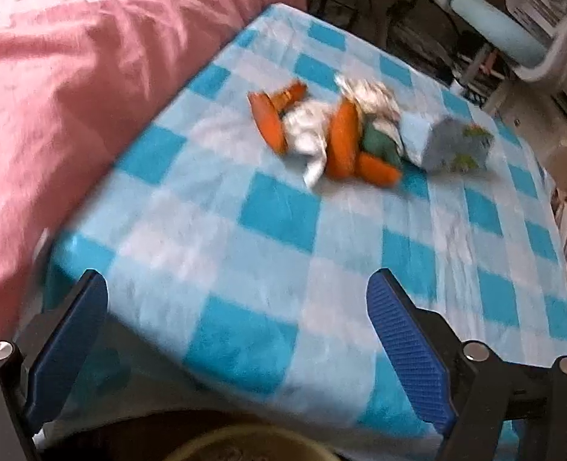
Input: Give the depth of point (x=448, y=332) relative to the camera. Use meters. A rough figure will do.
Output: 0.09
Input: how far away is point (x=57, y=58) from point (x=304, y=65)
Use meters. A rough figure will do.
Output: 0.27
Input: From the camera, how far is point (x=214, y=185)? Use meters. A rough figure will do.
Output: 0.25
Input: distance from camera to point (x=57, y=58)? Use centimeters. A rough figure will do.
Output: 21
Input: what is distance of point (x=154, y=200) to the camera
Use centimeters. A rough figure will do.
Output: 22
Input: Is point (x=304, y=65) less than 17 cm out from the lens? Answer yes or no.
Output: No
